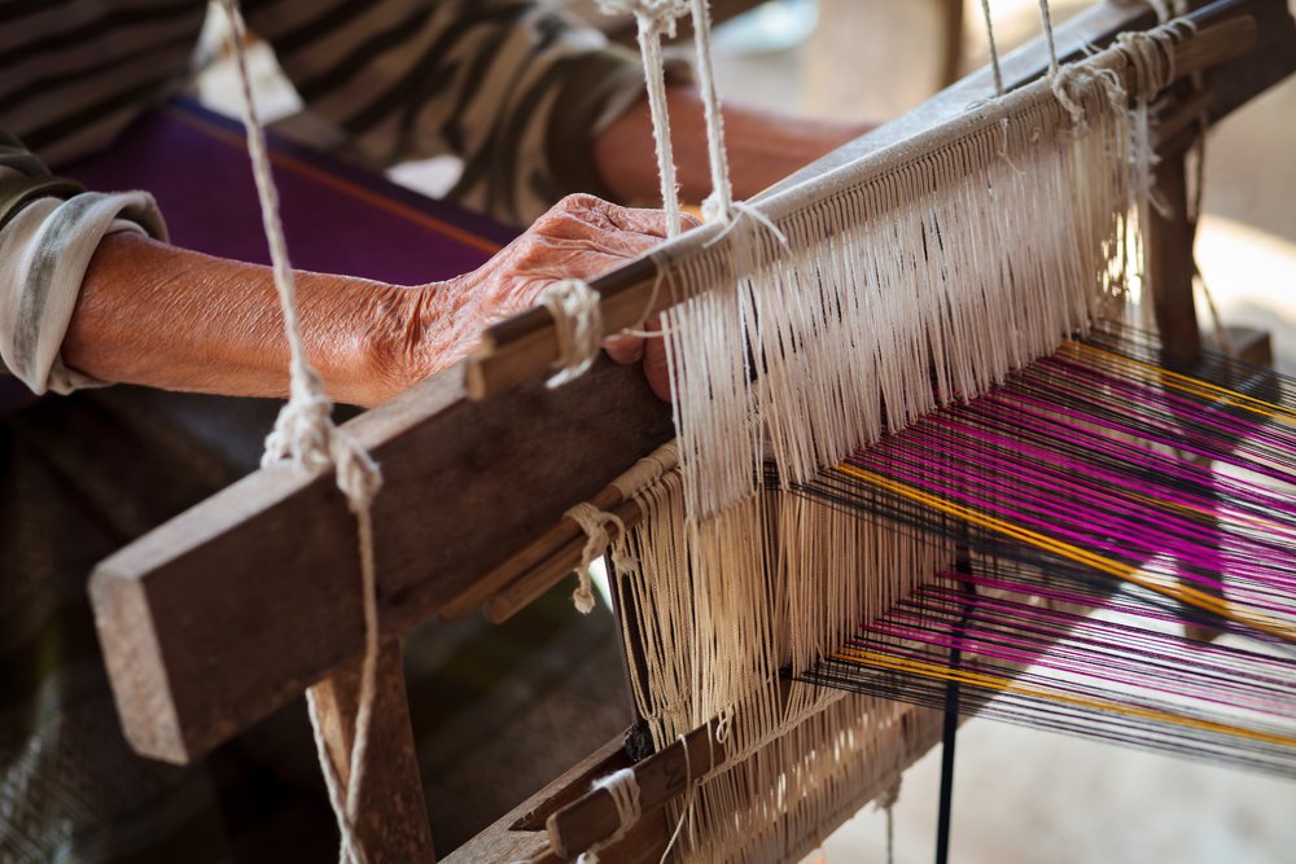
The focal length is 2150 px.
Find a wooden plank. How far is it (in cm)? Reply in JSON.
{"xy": [302, 565], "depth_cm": 108.7}
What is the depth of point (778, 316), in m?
1.25
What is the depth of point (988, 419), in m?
1.39
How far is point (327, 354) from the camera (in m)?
1.32
